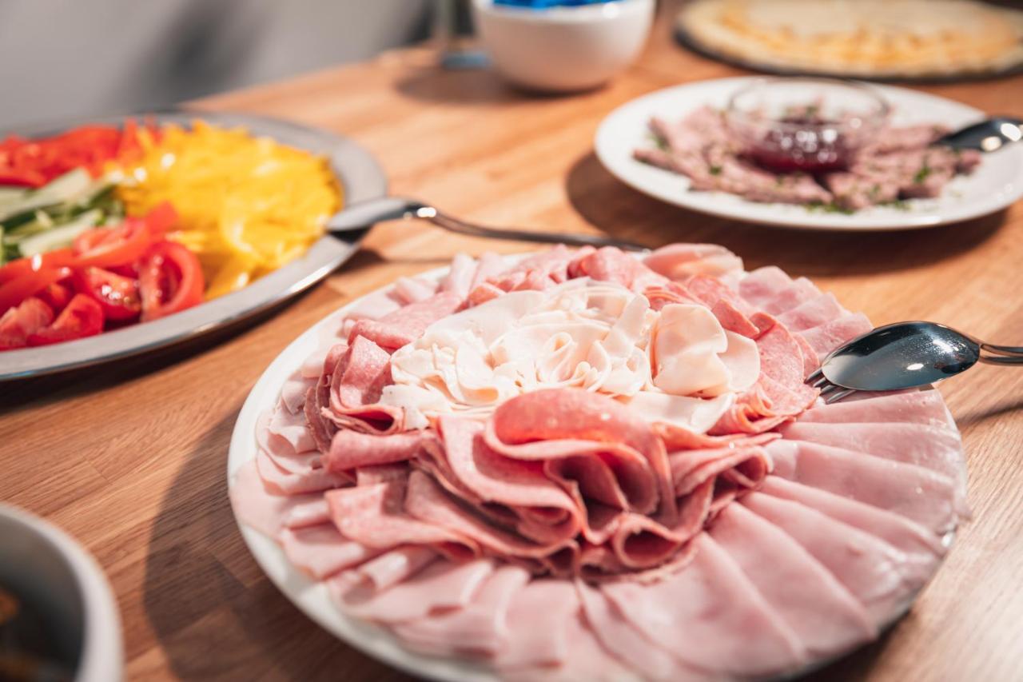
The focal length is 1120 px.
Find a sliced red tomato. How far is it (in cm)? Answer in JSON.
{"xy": [124, 239], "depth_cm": 62.4}
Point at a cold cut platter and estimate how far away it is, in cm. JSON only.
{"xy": [591, 474], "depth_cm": 41.4}
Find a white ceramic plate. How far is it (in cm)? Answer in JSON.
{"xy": [320, 591], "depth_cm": 39.4}
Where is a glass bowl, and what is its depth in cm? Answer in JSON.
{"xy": [806, 122], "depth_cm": 77.3}
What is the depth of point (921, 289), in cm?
62.6
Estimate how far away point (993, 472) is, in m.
0.49
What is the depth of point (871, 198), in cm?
67.4
